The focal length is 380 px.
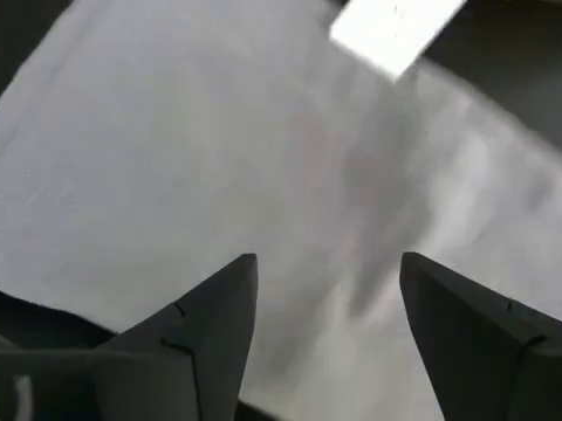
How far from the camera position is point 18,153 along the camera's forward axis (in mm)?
138

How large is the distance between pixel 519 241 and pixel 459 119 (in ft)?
0.153

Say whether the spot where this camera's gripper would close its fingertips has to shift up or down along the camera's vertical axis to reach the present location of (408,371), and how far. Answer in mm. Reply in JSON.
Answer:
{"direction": "down", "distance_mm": 35}

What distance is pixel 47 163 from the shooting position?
138mm

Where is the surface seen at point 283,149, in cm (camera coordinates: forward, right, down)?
(13.5, 0.1, -2.2)

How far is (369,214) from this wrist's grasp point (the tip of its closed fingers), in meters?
0.029

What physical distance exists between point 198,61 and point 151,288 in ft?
0.269

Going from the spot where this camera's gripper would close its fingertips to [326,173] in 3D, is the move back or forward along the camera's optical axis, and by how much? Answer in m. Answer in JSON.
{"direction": "forward", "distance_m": 0.024}

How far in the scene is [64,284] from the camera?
0.436 feet

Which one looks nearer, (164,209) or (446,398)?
(446,398)

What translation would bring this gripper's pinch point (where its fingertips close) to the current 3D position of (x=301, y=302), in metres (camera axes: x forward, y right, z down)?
(0.020, -0.009, 0.013)

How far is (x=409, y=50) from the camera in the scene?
124mm

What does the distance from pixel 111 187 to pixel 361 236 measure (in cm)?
8.9

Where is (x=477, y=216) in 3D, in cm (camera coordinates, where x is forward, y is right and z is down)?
(12.5, 6.6, 0.2)

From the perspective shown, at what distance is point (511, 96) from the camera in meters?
0.130

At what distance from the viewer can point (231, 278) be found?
0.284 ft

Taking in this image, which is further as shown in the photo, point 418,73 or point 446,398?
point 418,73

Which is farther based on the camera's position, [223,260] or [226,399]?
[223,260]

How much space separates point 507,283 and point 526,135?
53 millimetres

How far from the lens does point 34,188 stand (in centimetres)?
13.7

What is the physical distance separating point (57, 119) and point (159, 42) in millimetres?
45

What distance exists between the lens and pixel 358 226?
12.9 cm

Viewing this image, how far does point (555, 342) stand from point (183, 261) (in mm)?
109

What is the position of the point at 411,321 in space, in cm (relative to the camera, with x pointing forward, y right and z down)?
(9.8, 3.4, 2.9)

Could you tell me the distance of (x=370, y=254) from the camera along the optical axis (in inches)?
5.01
